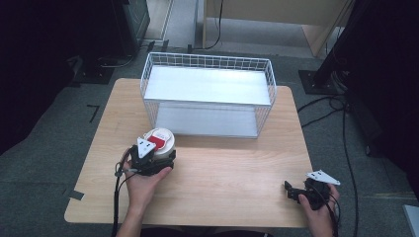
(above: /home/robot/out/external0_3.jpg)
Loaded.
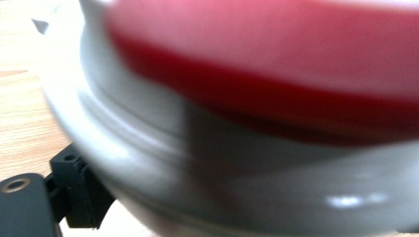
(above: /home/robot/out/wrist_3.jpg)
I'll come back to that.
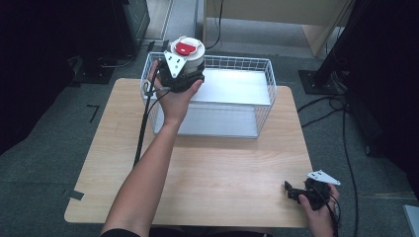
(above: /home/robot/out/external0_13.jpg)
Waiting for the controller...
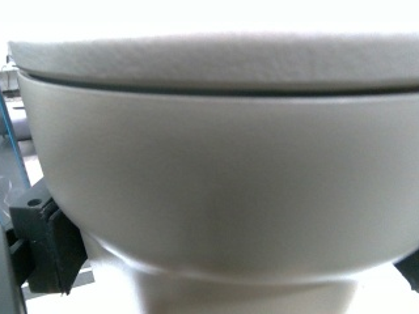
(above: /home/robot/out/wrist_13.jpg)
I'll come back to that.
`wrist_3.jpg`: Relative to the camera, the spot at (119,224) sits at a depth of 14.8 centimeters.
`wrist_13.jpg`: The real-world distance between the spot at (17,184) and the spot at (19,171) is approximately 7.1 centimeters.
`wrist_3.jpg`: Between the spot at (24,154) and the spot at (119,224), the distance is 10.6 centimeters.
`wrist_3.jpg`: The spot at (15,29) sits 28.7 centimeters from the camera.
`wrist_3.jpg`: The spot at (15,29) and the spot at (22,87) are 12.6 centimeters apart.
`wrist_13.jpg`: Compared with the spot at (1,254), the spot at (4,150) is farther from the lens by 127.5 centimeters.
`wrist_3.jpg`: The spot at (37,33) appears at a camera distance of 28.4 centimeters.
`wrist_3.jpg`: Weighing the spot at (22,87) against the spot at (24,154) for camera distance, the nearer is the spot at (24,154).
